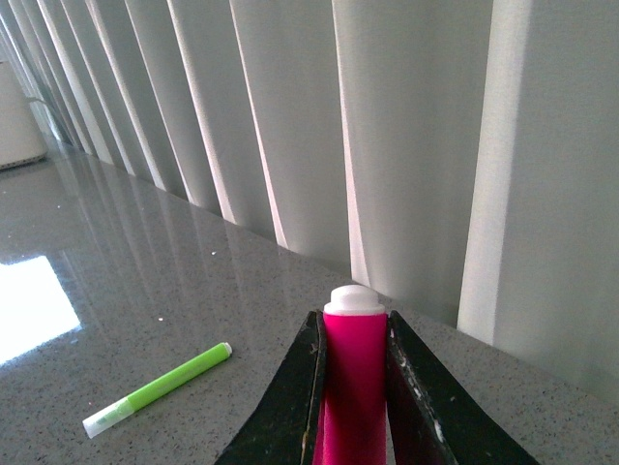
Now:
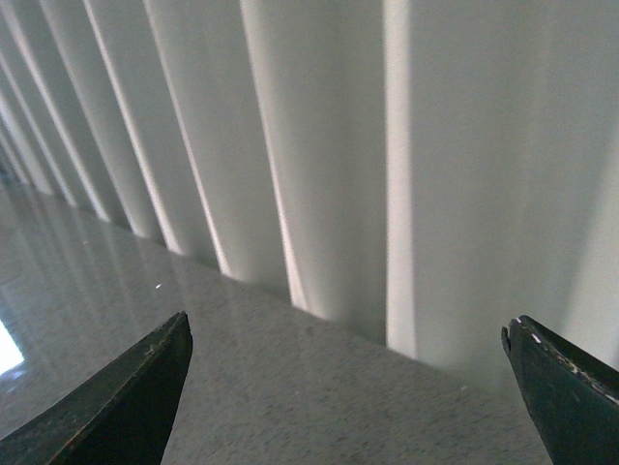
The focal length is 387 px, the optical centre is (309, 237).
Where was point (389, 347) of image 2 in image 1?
[461, 329]
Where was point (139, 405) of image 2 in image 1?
on the gripper
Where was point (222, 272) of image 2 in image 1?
[279, 243]
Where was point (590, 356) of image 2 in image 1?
on the gripper
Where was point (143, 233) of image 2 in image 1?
[198, 203]
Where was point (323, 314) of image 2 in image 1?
[386, 290]
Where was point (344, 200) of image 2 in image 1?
[421, 166]
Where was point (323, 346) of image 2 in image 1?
hidden
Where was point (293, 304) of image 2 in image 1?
[354, 278]
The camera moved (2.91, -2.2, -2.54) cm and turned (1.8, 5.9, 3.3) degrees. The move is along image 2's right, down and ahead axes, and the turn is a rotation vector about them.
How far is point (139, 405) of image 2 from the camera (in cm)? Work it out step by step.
In image 1: it moves with the camera, so can't triangulate
Estimated depth ≈ 7.6 cm
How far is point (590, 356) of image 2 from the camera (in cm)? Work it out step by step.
In image 1: it moves with the camera, so can't triangulate
Estimated depth ≈ 7.9 cm
